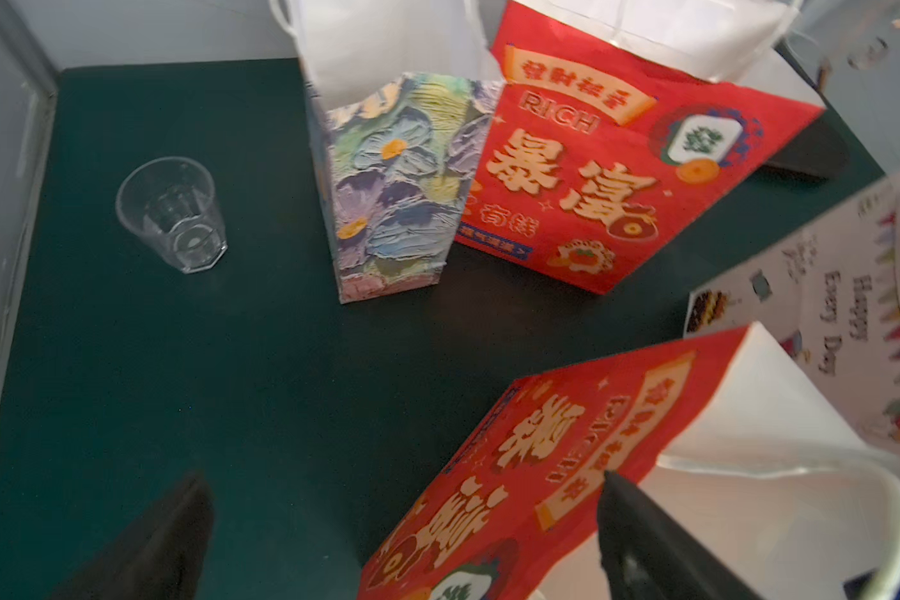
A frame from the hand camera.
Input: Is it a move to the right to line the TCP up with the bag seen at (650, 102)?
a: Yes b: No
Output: a
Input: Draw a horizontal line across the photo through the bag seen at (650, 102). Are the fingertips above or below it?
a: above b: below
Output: b
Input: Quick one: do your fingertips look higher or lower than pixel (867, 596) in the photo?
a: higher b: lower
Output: a
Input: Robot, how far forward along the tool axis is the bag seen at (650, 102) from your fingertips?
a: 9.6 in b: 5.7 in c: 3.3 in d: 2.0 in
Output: a
